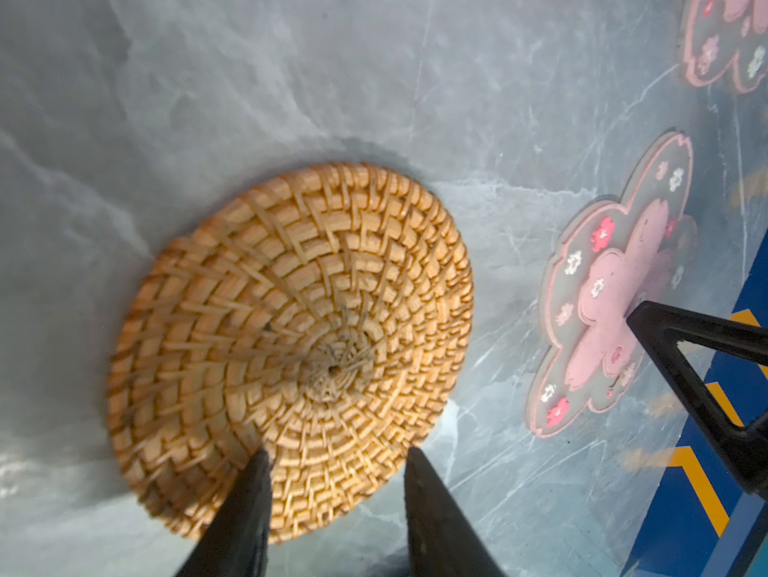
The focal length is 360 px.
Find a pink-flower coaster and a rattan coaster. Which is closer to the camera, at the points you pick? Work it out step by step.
Pink-flower coaster: at (625, 249), depth ~ 18.1 cm
Rattan coaster: at (299, 322), depth ~ 9.0 cm
Depths: 9.0 < 18.1
Closer: rattan coaster
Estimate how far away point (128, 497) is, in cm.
8.7
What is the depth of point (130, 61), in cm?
6.3
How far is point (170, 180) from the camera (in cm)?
7.2
